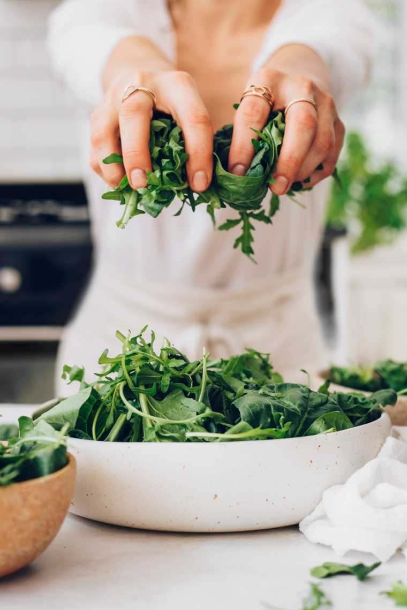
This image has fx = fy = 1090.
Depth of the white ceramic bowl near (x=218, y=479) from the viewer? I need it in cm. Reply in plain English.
Its depth is about 85.8 cm.
